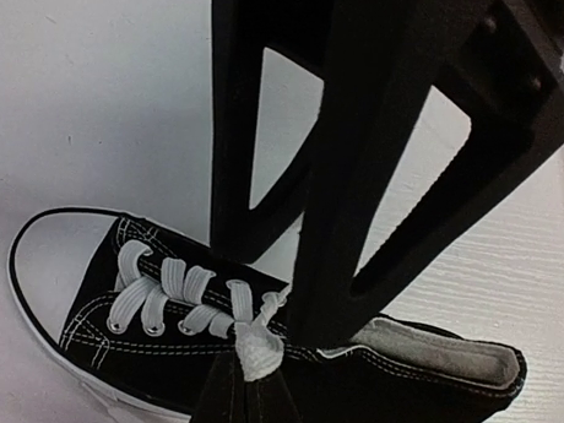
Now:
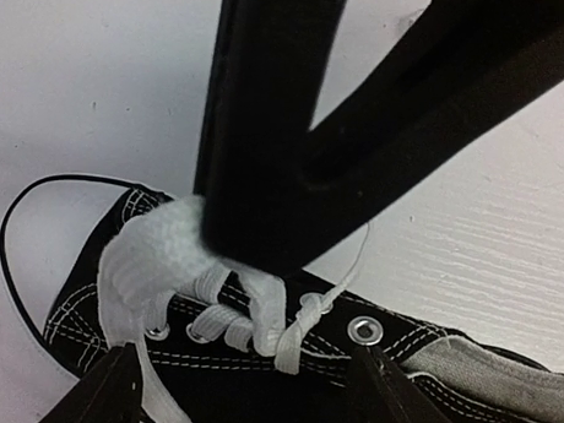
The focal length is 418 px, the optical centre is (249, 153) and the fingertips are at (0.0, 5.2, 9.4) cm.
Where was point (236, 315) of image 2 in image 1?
[216, 311]
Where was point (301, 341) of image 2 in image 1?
[266, 328]
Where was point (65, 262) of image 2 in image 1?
[73, 281]
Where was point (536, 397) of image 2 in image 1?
[449, 358]
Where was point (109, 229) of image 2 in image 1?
[108, 252]
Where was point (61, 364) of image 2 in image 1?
[76, 365]
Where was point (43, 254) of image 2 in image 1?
[53, 276]
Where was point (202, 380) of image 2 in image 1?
[192, 364]
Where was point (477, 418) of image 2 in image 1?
[405, 376]
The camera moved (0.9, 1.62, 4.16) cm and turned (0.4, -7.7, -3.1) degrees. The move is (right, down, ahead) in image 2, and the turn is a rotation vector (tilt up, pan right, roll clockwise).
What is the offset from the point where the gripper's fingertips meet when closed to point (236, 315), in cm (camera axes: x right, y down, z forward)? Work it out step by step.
Match in image 1: (216, 311)
Lens distortion: small
With the camera's turn undone = (216, 311) rotated by (-0.4, 7.7, 3.1) degrees = (264, 313)
Parallax in x = 264 - 236 = 28 px
Pixels from centre = 264 - 249 = 15 px
Depth = (focal length * move right - pixels from centre * move ahead) / parallax = (418 * 0.9 - 15 * 4.16) / 28 = (376.2 - 62.4) / 28 = 313.8 / 28 = 11.2 cm
Right of the camera ~ -0.4 cm
Down from the camera ~ 4.6 cm
Offset = (right, down, depth) - fingertips = (-0.4, 4.6, 11.2) - (0.0, 5.2, 9.4) = (-0.4, -0.6, 1.8) cm
Would the fingertips close on that exact spot? no
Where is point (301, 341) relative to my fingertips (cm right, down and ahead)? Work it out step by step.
Match in image 1: (266, 328)
Lens distortion: too large to triangulate
Estimated depth ~ 10.0 cm
Right of the camera ~ 1.3 cm
Down from the camera ~ 4.9 cm
Offset = (right, down, depth) - fingertips = (1.3, 4.9, 10.0) - (0.0, 5.2, 9.4) = (1.3, -0.3, 0.6) cm
Would the fingertips close on that exact spot? maybe
